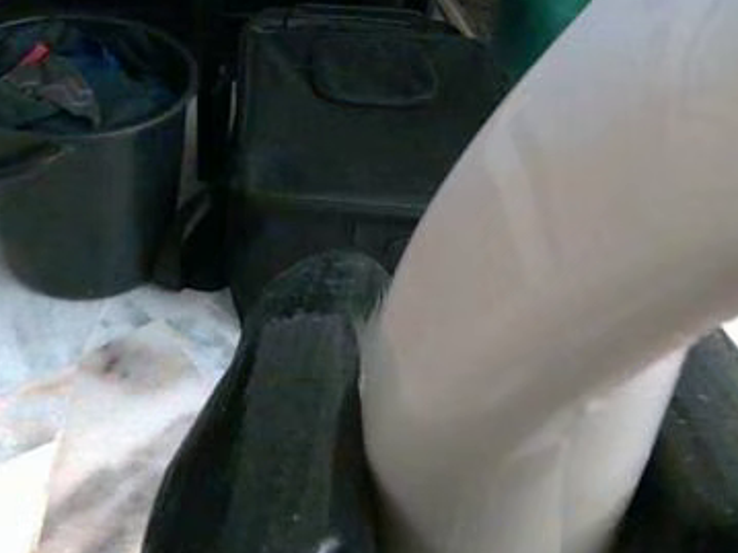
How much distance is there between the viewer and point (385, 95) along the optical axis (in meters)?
1.028

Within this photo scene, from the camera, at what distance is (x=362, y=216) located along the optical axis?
85.5 centimetres

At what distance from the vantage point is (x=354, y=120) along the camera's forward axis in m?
0.974

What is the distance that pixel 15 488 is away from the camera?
2.666ft

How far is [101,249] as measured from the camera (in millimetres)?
938

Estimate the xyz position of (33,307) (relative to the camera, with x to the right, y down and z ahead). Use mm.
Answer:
(-401, 36, 976)

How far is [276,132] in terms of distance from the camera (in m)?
0.922

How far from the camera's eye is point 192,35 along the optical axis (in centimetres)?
109.2

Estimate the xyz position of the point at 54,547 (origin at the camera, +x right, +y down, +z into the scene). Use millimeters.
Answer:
(-301, 259, 778)

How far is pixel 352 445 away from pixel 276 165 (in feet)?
2.710

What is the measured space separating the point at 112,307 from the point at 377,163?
370 mm

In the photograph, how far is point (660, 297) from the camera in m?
0.069

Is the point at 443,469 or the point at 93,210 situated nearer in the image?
the point at 443,469

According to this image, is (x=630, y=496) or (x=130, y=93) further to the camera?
(x=130, y=93)

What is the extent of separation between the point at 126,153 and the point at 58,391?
10.77 inches

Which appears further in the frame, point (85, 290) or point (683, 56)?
point (85, 290)

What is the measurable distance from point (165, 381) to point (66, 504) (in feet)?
0.574

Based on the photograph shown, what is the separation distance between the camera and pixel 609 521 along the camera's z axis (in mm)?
63

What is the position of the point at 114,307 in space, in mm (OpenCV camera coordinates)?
(-310, 36, 995)

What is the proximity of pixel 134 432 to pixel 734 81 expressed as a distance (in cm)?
87.7

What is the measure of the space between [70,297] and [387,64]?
1.648 feet
